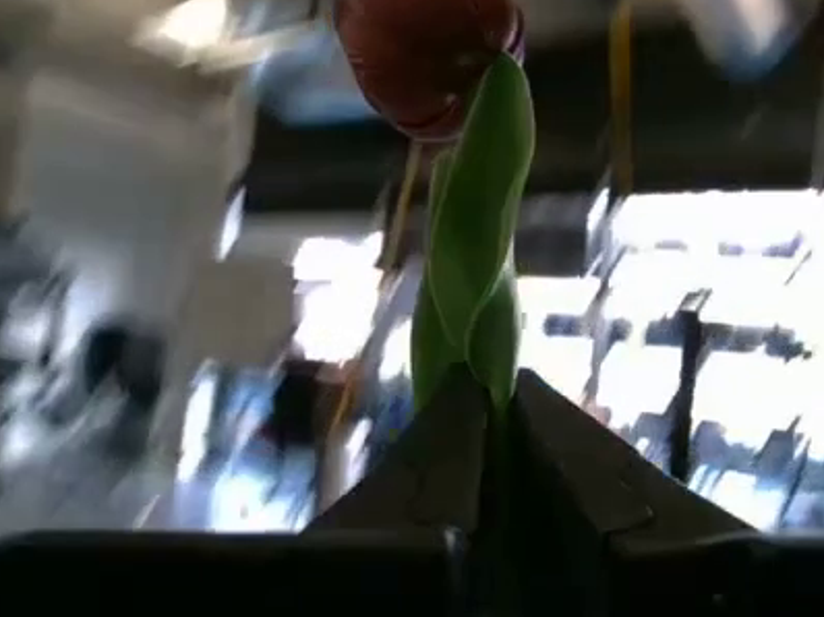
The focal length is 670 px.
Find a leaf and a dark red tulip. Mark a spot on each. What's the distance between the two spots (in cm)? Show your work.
Leaf: pixel (475, 220), depth ≈ 9.9 cm
Dark red tulip: pixel (427, 19), depth ≈ 11.1 cm
Gap across the image ≈ 3.5 cm
Depth gap = 11.1 − 9.9 = 1.2 cm
Straight-line distance = √(gap across the image² + depth gap²) = √(3.5² + 1.2²) = 3.7 cm
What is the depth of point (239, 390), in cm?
385.3
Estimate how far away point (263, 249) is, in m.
3.976
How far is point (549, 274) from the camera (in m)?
3.213
